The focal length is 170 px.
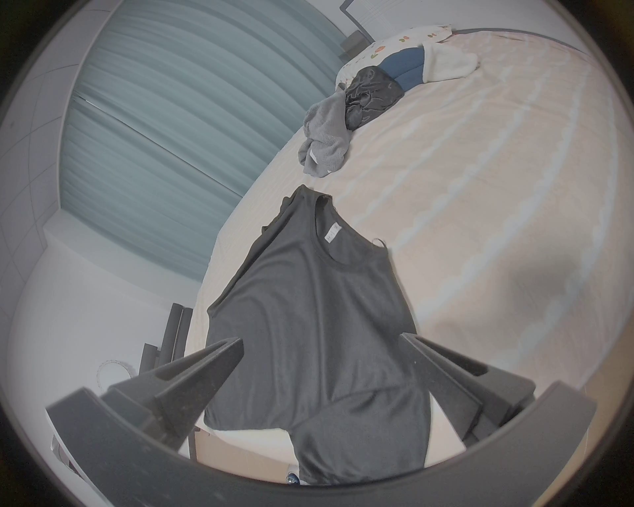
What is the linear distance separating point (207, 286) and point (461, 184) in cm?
110.6

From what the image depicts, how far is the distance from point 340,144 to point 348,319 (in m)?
0.35

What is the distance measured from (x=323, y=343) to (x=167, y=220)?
234.5 cm

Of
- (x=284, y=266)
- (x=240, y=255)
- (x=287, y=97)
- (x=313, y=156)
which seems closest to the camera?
(x=284, y=266)

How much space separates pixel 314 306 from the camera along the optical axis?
9.10 inches

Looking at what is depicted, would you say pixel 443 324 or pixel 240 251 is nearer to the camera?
pixel 443 324

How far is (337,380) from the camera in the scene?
0.16 m

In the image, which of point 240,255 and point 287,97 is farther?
point 287,97

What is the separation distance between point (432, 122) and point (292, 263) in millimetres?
353

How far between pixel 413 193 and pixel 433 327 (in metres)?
0.16

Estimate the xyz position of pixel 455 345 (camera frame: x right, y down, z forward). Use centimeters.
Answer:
(11.1, 7.4, 10.4)

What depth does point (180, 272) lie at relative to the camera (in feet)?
7.26

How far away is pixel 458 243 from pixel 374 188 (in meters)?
0.15

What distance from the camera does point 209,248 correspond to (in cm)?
201.7

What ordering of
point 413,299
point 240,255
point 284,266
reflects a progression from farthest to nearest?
point 240,255, point 284,266, point 413,299

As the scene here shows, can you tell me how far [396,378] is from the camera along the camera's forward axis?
0.12 metres

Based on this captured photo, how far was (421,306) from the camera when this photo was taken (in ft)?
0.46

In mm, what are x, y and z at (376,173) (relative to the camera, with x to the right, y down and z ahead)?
(99, -132, 258)

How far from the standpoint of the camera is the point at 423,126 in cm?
22.0

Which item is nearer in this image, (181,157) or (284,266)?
(284,266)

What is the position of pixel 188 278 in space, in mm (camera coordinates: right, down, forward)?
(-2034, 383, 2317)

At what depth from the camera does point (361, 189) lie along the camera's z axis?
271 millimetres

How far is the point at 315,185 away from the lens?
398 millimetres
